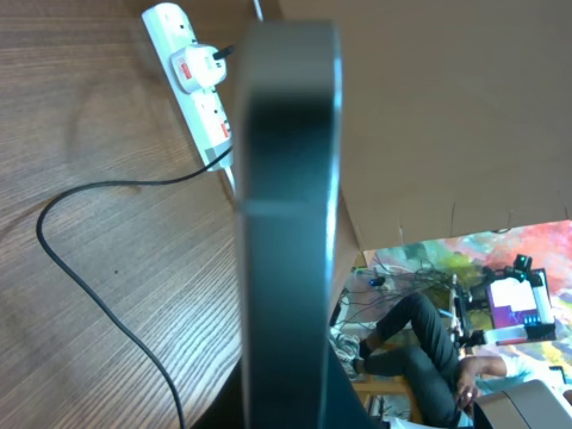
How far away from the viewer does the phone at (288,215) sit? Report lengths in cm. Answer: The phone at (288,215) sits about 4.9 centimetres away.
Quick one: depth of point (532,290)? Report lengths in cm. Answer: Somewhere near 229.8 centimetres.
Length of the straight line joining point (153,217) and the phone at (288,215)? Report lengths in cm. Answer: About 39.8 centimetres.
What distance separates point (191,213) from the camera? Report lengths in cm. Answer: The depth is 47.1 centimetres.
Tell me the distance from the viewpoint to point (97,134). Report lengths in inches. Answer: I'd estimate 14.9 inches.
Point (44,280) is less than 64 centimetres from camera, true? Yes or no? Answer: yes
